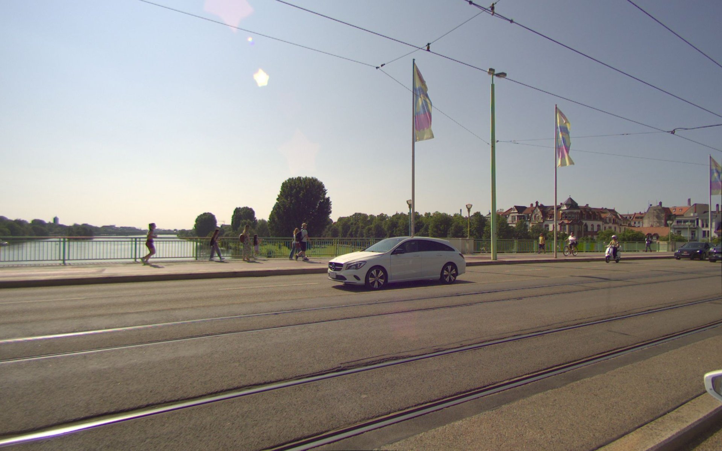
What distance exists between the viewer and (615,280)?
1113 cm

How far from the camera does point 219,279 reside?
12152mm

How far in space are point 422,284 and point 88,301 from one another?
8.25 m

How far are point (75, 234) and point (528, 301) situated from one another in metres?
17.4

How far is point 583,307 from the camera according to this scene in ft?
23.1

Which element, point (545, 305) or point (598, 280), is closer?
point (545, 305)

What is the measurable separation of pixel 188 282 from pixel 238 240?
6425 mm

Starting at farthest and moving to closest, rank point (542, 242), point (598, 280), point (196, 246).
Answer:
point (542, 242) → point (196, 246) → point (598, 280)

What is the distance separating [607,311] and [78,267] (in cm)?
1594

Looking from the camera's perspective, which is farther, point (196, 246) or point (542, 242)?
point (542, 242)

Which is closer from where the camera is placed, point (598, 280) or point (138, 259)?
point (598, 280)

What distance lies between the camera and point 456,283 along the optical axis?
992 cm

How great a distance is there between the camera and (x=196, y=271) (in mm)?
13027

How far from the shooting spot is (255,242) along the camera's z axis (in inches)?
754

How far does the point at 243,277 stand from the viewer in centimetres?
1266

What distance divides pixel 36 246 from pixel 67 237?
3.44 ft

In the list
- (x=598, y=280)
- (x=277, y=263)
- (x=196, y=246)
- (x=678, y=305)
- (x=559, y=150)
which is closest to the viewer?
(x=678, y=305)

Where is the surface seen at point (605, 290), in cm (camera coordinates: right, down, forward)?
(598, 148, 917)

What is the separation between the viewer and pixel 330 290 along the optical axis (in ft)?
31.0

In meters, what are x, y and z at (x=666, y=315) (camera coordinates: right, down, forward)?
(5.32, 1.46, 6.50)

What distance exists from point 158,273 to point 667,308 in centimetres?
1382

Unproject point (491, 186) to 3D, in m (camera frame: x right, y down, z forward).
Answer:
(7.52, -2.38, 21.74)

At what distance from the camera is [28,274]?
11228 millimetres
